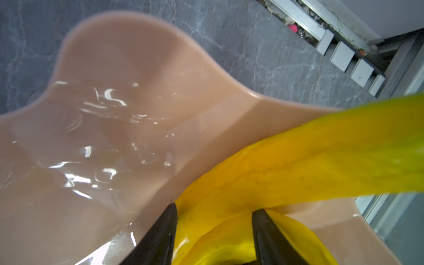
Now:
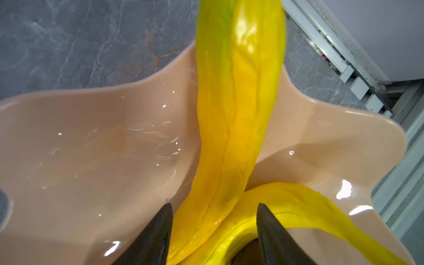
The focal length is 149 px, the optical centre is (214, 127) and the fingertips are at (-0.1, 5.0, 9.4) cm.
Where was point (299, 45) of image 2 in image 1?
[258, 17]
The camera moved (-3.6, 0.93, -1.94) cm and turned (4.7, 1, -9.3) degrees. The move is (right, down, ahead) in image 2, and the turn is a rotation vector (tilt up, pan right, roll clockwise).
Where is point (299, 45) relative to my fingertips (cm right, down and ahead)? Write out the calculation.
Match in image 1: (258, 17)
Lens distortion: small
Without the rotation = (258, 17) rotated by (-4.7, -1, 9.3) degrees = (268, 43)
Parallax in x = 268 - 299 = -31 px
Pixels from centre = 268 - 214 = 54 px
Depth = (focal length * move right - pixels from centre * move ahead) / parallax = (149 * (-3.6) - 54 * (-1.94)) / (-31) = (-536.4 - (-104.76)) / (-31) = -431.64 / (-31) = 13.9 cm
Right of the camera ≈ 8.0 cm
Down from the camera ≈ -7.1 cm
Offset = (right, down, depth) - fingertips = (8.0, -7.1, 13.9) - (-0.1, 5.0, 9.4) = (8.1, -12.1, 4.5) cm
Between the fingers? no
